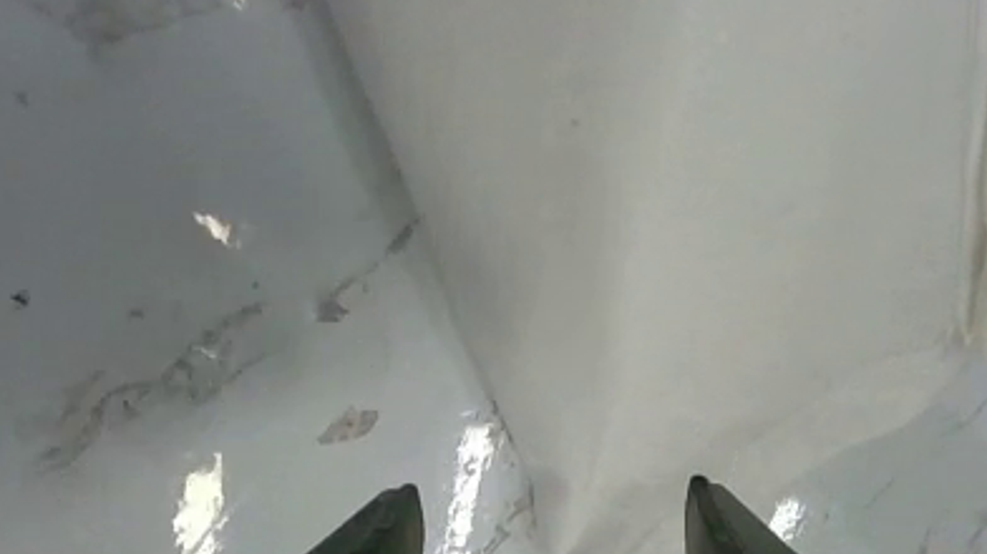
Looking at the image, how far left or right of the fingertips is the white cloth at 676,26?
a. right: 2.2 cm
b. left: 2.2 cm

a. right: 2.2 cm

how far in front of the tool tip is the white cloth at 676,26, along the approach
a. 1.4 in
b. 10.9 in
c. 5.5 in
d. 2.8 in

d. 2.8 in

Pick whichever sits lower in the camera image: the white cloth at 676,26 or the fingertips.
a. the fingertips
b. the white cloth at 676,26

a. the fingertips

